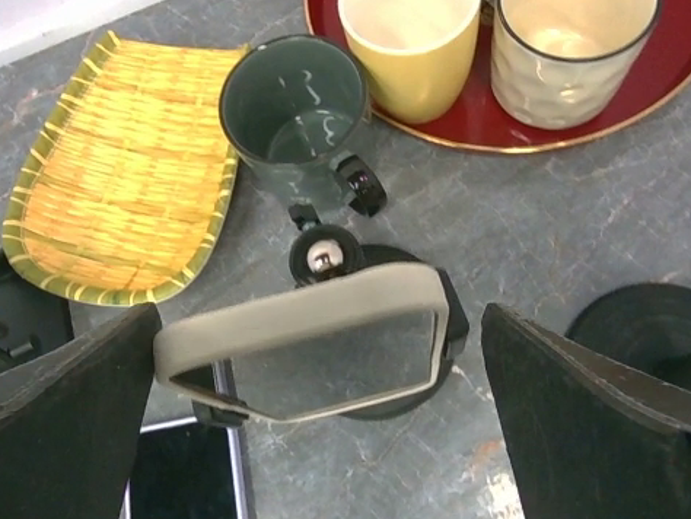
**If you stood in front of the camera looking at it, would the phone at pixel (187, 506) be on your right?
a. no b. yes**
b.

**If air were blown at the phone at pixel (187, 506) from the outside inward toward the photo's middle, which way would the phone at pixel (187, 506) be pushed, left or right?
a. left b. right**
b.

